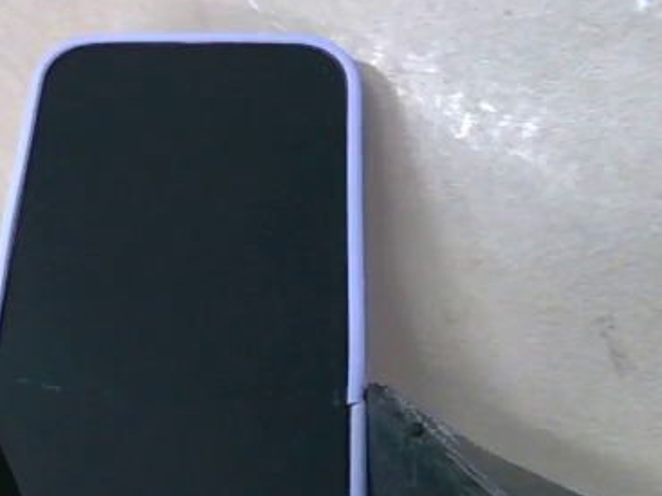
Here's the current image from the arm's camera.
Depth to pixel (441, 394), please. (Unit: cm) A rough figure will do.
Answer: About 18 centimeters.
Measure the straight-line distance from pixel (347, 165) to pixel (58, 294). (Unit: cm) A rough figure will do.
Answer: About 6 centimeters.
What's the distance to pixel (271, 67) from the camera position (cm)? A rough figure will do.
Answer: About 18 centimeters.
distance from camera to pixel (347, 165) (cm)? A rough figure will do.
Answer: About 17 centimeters.
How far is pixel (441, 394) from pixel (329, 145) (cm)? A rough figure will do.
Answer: About 6 centimeters.
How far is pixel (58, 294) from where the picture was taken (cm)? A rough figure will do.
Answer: About 15 centimeters.
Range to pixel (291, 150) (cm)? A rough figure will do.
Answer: About 17 centimeters.
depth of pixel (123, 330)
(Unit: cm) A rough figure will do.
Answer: About 15 centimeters.
